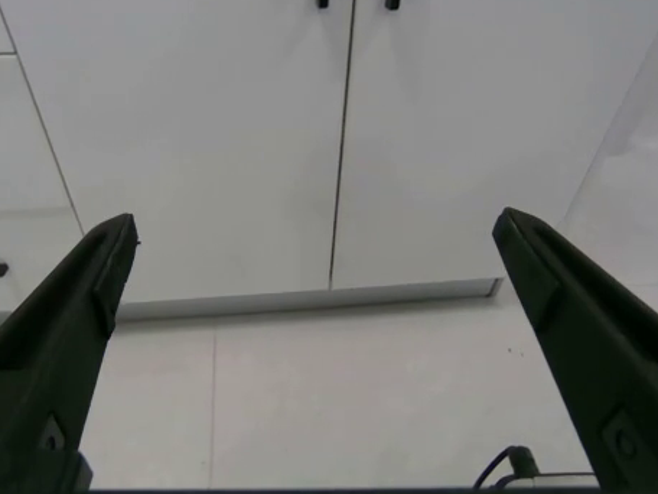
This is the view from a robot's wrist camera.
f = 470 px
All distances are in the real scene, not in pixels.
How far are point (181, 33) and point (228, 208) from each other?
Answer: 24 cm
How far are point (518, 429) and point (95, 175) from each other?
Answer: 75 cm
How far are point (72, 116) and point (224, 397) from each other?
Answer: 49 cm
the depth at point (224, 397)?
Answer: 77 cm
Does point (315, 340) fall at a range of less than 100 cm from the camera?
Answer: yep
